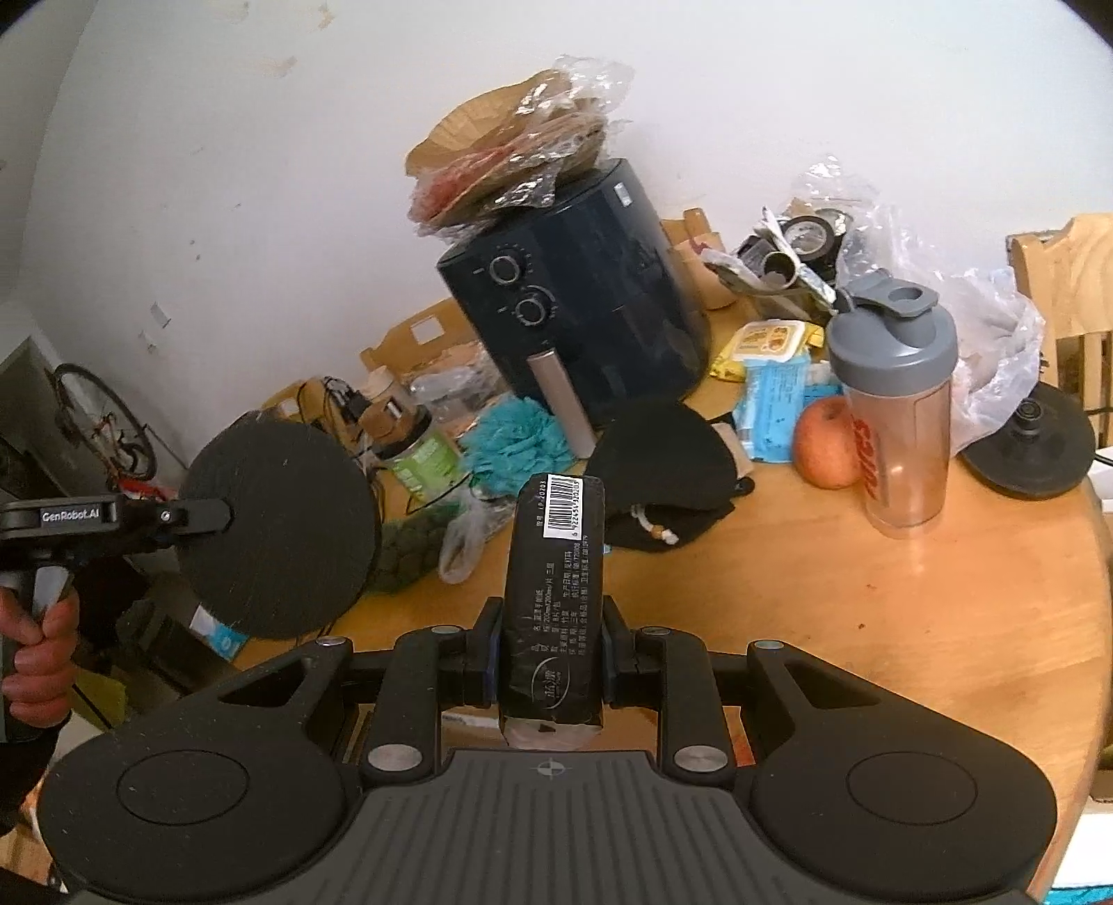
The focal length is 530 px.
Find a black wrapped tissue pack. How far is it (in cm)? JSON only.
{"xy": [556, 585], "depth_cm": 12.6}
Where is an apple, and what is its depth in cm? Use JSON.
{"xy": [828, 445], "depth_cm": 37.3}
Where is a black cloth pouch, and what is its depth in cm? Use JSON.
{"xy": [661, 473], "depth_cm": 40.2}
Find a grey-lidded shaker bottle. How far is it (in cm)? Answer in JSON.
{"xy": [897, 411], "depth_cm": 25.7}
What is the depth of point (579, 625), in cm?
12.0
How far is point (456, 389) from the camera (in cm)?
83.5
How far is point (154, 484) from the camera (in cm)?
172.6
